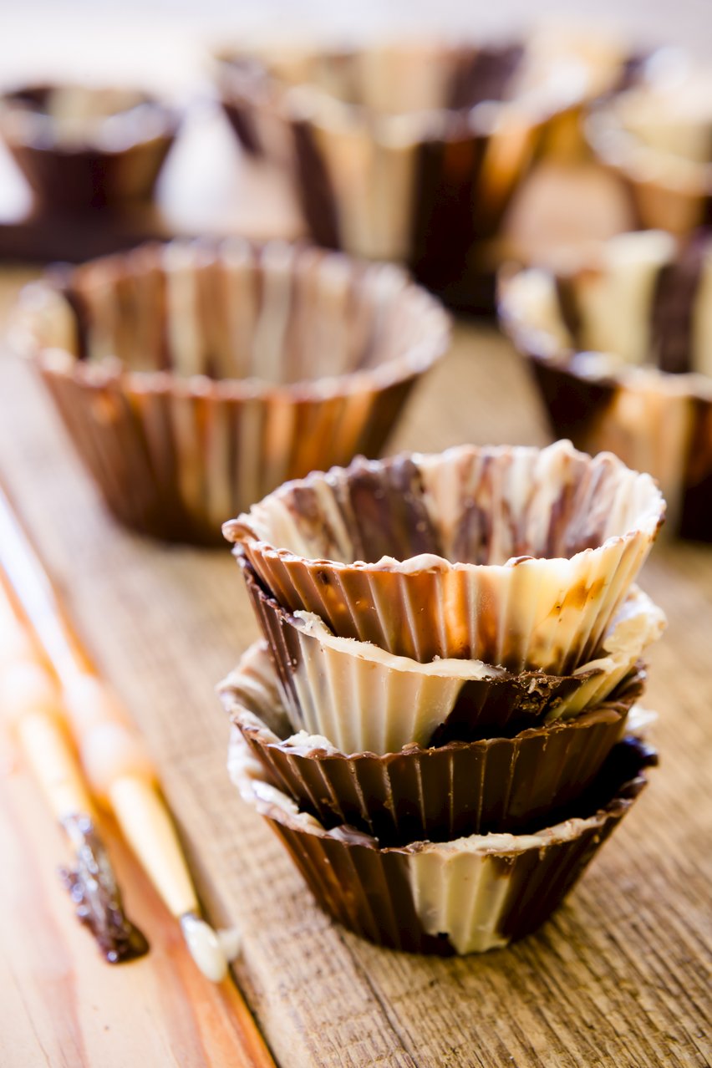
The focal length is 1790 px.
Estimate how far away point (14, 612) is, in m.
0.364
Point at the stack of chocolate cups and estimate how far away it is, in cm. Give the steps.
Position in the image: (447, 682)
Edges: (400, 946), (485, 450)
Span in the image = √((485 − 400)² + (946 − 450)²) = 503 px
True span ≈ 7.9 cm
Depth = focal length × true span / span in the image = 1790 × 7.9 / 503 = 28.1 cm
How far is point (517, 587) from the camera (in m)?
0.262
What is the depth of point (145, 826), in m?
0.316
